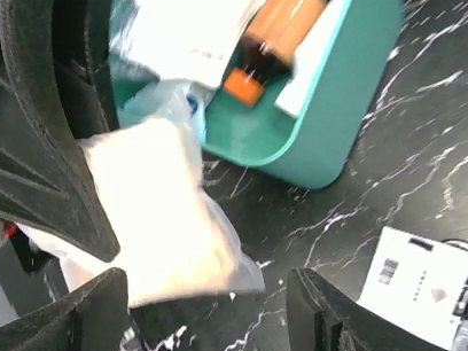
### Turning the picture 90 degrees clockwise into portrait, which half would hold the white bottle @ (310, 53), the top or bottom? Return JSON.
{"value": "bottom"}

### With pixel columns counted from the left edge, is the white bottle @ (310, 53)'s column minus the centre column positive or negative? Return JSON.
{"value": "positive"}

